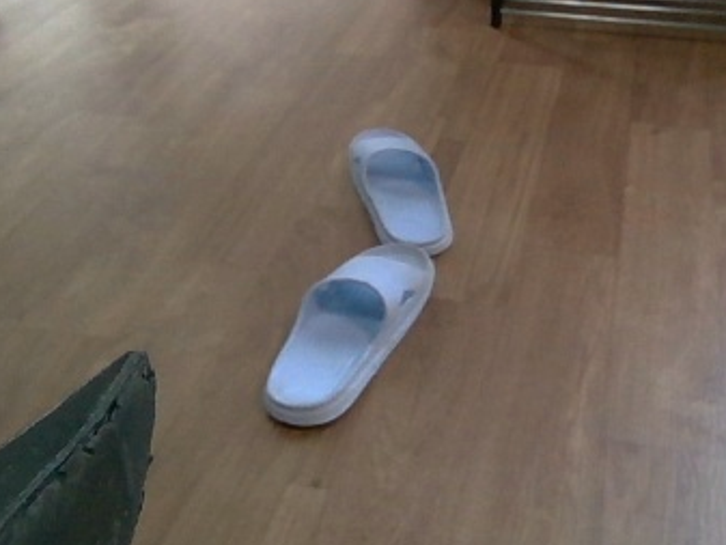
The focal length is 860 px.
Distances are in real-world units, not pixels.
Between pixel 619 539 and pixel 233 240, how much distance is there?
1.739ft

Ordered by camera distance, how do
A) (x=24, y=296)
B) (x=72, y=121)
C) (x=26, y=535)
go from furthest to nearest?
(x=72, y=121)
(x=24, y=296)
(x=26, y=535)

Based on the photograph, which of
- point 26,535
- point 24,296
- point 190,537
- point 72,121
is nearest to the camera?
point 26,535

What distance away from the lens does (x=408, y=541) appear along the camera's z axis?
67.7 cm

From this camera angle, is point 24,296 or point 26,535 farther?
point 24,296

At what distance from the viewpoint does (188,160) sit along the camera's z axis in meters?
1.121

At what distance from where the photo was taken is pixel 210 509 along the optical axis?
0.714 meters

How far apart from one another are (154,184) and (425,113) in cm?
38.6

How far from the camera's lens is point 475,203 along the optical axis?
101.8 cm

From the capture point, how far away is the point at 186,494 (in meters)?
0.726

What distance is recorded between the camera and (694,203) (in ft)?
3.270

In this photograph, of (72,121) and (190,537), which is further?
(72,121)

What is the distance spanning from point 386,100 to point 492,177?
25.2cm

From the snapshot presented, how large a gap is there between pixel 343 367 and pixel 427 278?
148 mm

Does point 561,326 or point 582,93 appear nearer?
point 561,326

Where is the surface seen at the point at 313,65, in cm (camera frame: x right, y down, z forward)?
(-7.7, -32.4, 133.3)

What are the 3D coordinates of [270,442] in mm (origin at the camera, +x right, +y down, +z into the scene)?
(-78, 144, 763)

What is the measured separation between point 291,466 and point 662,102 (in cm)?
79.3

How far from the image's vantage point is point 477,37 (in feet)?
4.599

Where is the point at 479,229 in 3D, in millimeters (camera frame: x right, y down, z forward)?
(134, -50, 978)

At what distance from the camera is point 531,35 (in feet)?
4.604

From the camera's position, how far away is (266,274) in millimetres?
939

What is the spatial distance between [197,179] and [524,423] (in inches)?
21.18
